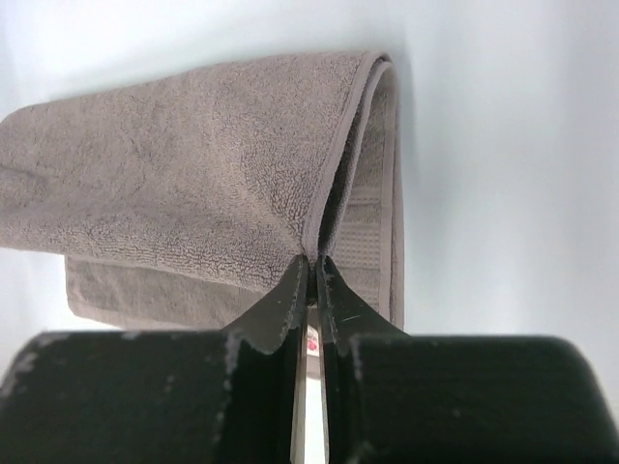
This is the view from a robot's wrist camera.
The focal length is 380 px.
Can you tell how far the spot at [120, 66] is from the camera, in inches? 11.4
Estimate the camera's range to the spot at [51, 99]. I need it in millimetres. 337
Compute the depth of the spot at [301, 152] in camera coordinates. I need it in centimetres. 17.7
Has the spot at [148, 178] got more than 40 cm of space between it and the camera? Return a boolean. False
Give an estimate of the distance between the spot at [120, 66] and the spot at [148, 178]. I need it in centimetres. 12.2
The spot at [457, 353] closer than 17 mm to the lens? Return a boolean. False
